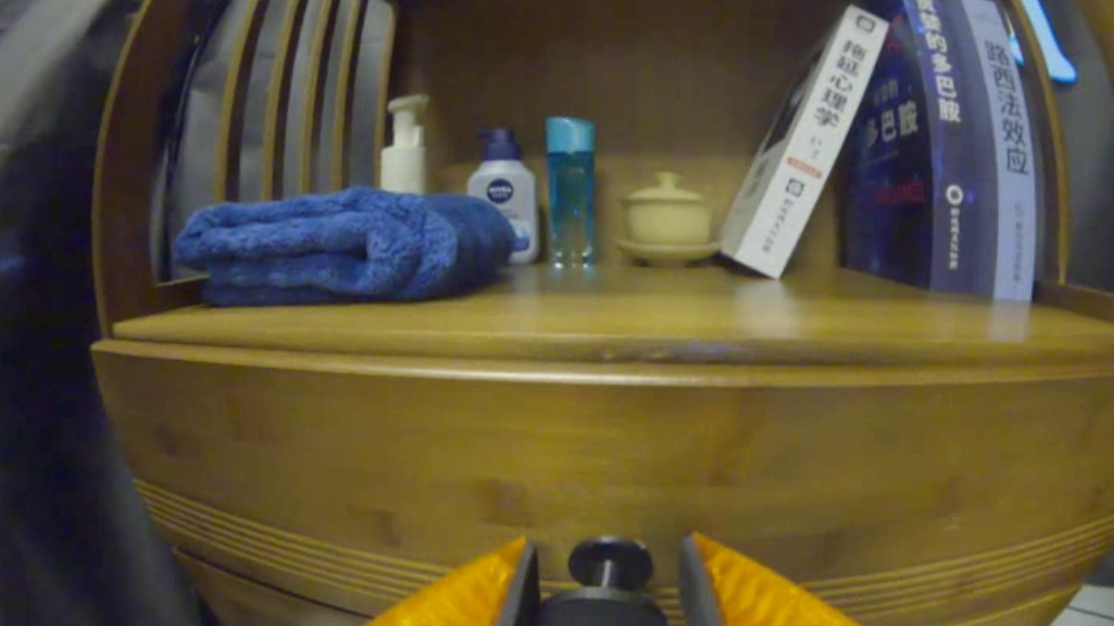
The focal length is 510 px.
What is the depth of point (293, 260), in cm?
21.2
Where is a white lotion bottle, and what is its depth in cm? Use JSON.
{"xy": [504, 187], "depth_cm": 41.6}
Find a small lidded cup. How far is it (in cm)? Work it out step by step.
Pixel: (669, 214)
Edge pixels: (623, 218), (712, 218)
Apparent size = 712 - 623 = 89 px
Real size ≈ 7.0 cm
Depth = focal length * real size / apparent size = 510 * 7.0 / 89 = 40.1 cm
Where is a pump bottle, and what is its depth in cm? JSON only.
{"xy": [405, 148], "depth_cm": 40.2}
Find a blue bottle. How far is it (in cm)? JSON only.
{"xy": [571, 190], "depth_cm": 40.2}
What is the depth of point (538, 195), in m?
0.474
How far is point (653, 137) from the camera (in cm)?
46.3
